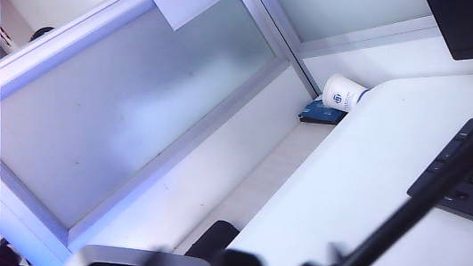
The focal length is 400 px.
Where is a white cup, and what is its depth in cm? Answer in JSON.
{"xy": [343, 95], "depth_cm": 80.6}
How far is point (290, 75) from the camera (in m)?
0.953
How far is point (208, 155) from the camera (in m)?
0.824
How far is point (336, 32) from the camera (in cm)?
83.1
